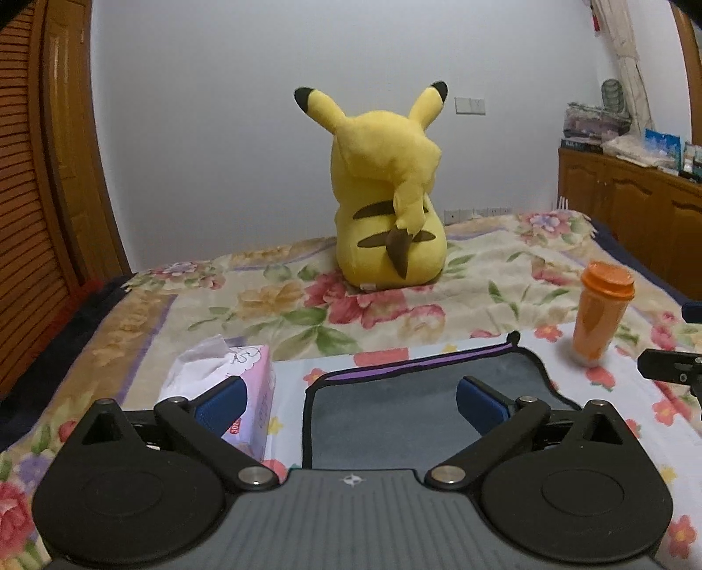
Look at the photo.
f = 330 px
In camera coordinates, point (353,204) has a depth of 63.0 cm.
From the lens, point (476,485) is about 5.8 cm away.
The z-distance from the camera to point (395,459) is 28.1 cm.
